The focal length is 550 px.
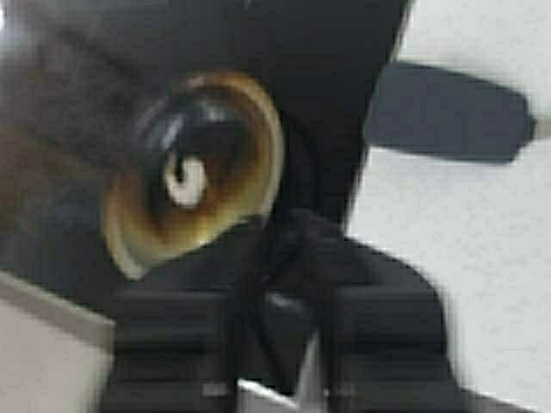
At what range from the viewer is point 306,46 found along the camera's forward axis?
1.751 ft

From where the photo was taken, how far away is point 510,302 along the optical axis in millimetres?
376

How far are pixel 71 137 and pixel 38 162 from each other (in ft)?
0.198

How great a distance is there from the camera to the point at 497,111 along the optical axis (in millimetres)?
408

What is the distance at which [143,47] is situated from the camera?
25.98 inches

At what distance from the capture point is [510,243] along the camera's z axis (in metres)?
0.388

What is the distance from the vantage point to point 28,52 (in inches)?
30.97

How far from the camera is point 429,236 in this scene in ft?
1.369

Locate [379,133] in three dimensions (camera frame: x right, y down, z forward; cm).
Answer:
(6.0, -4.6, 43.6)

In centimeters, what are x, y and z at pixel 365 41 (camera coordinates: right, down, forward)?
(5.7, -13.7, 50.2)

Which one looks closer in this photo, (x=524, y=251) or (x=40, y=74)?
(x=524, y=251)

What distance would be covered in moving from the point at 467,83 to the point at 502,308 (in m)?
0.174

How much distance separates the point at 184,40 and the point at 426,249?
0.378 m

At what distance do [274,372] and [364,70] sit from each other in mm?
269

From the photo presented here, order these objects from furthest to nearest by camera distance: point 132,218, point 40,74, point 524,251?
point 40,74 → point 132,218 → point 524,251

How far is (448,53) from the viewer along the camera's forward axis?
45.8 cm

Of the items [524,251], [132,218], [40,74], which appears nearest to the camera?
[524,251]

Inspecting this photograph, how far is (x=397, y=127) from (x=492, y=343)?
0.567 feet

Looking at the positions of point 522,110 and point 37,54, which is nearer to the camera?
point 522,110

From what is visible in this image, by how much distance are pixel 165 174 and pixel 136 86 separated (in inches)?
5.75

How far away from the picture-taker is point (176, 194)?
54.6cm

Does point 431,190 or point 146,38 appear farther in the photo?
point 146,38

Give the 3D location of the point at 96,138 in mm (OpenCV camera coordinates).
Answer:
(-242, -64, 651)
